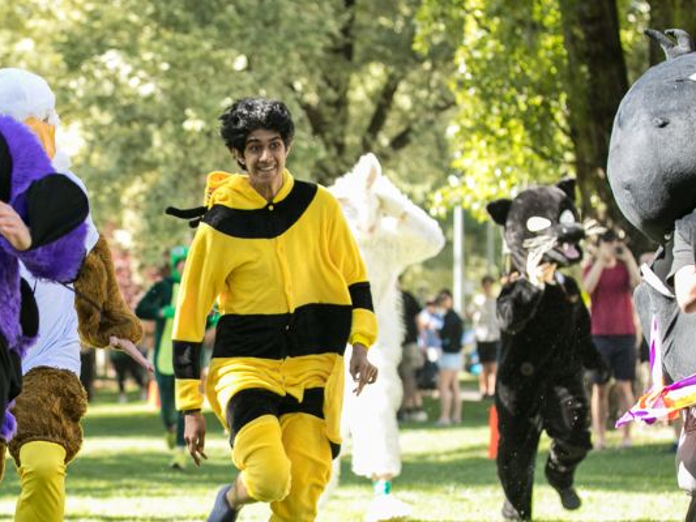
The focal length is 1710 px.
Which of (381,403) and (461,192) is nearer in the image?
(381,403)

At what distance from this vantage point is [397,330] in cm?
1062

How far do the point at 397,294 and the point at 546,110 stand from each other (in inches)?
385

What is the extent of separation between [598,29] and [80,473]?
6669mm

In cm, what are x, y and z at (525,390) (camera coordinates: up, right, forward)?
(-76, 103, 998)

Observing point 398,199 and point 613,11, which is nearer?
point 398,199

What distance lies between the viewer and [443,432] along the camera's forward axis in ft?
68.0

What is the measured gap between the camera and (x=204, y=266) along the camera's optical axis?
7390 mm

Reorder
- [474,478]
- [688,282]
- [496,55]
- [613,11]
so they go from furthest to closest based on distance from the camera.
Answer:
[496,55] → [613,11] → [474,478] → [688,282]

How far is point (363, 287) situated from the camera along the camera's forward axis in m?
7.68

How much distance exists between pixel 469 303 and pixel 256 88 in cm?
5371

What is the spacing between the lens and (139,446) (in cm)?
1876

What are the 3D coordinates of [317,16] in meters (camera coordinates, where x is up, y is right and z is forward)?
(3.96, -0.49, 27.64)

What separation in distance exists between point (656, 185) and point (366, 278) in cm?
154

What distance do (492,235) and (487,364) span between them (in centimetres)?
3689

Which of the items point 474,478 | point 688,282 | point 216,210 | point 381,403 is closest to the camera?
point 688,282

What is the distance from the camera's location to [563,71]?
17989mm

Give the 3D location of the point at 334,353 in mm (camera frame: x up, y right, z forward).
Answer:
(-407, -58, 7553)

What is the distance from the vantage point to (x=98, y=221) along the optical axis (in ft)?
92.8

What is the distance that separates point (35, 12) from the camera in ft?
92.4

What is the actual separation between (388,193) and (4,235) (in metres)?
5.94

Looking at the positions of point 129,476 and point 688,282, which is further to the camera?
point 129,476

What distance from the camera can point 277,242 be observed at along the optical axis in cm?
739
